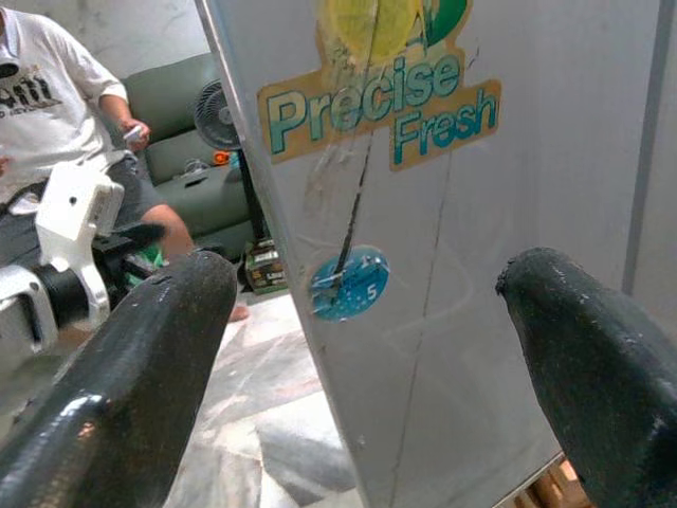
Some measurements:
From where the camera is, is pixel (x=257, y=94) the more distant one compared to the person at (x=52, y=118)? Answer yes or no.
No.
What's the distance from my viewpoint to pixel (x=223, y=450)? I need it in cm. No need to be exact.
105 cm.
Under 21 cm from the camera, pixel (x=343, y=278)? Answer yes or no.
No.
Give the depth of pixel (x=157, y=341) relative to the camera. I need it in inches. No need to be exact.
3 in.
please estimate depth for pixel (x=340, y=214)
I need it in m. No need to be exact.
0.31 m.
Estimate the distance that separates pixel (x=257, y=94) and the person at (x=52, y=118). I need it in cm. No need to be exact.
100 cm.
